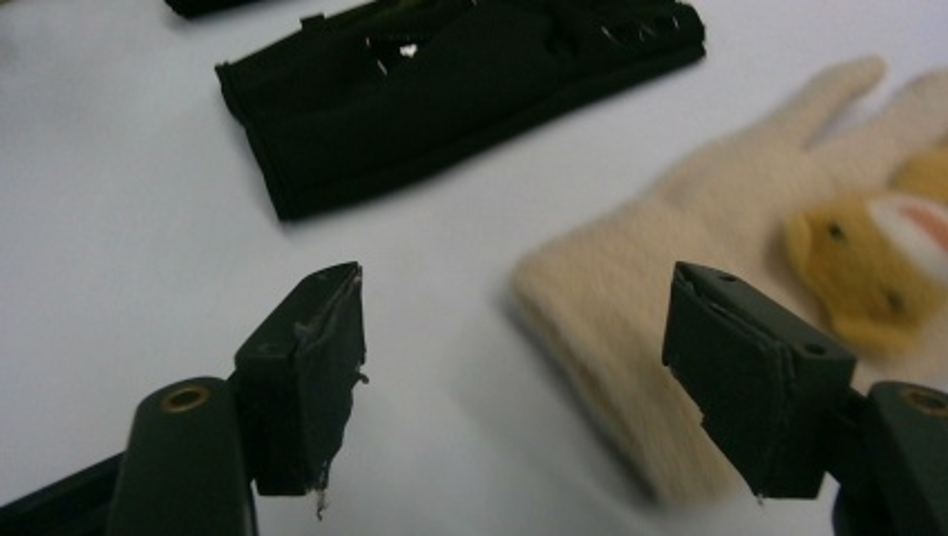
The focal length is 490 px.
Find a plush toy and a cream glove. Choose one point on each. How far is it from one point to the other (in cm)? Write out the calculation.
Plush toy: at (866, 240), depth ≈ 11.8 cm
Cream glove: at (705, 219), depth ≈ 13.7 cm
Offset in the image plane ≈ 3.1 cm
Depth offset = 13.7 - 11.8 = 1.9 cm
Distance = √(offset in the image plane² + depth offset²) = √(3.1² + 1.9²) = 3.6 cm
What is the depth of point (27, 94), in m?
0.196
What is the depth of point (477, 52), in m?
0.176
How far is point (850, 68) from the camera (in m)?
0.172
